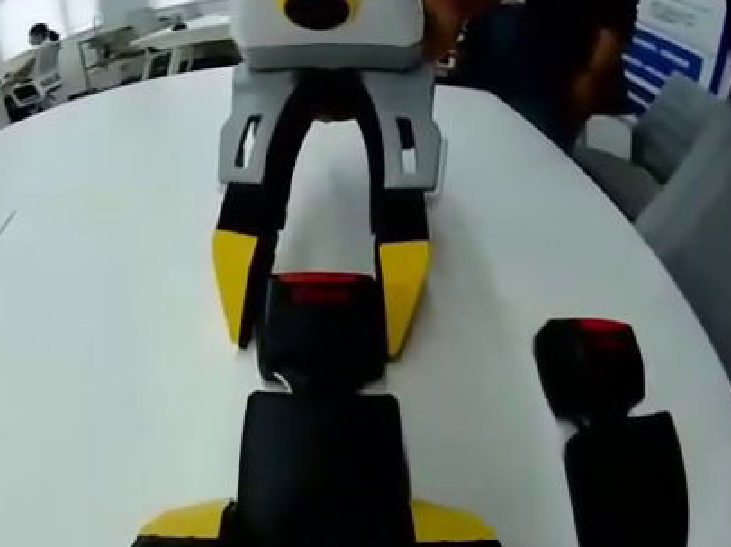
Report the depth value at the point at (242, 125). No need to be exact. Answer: 6 inches
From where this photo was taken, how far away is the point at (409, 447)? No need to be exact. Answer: 5 inches
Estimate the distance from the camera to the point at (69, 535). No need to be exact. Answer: 3 inches
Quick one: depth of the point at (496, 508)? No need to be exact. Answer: 5 inches
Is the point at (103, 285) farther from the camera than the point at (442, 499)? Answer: yes
